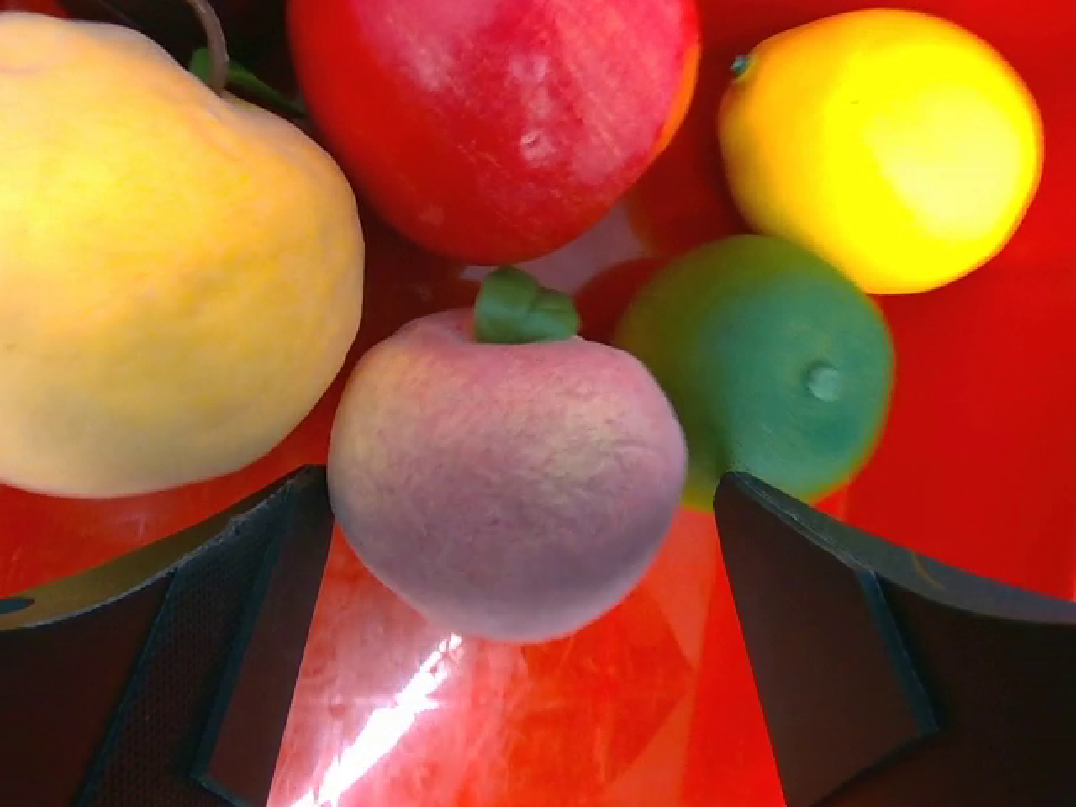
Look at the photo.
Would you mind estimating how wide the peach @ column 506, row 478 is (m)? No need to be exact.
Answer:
0.07 metres
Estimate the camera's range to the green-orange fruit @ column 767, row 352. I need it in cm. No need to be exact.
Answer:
15 centimetres
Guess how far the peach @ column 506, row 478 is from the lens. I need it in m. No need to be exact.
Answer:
0.11 metres
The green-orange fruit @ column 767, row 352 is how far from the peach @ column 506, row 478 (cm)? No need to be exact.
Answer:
7 centimetres
